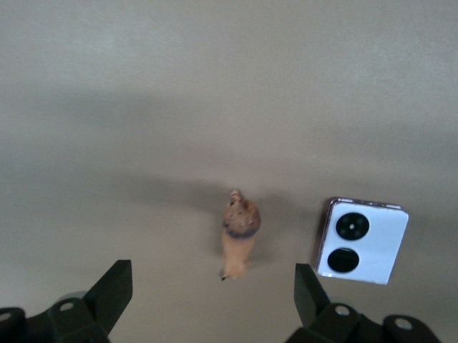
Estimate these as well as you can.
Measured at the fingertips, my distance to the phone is 181 millimetres.
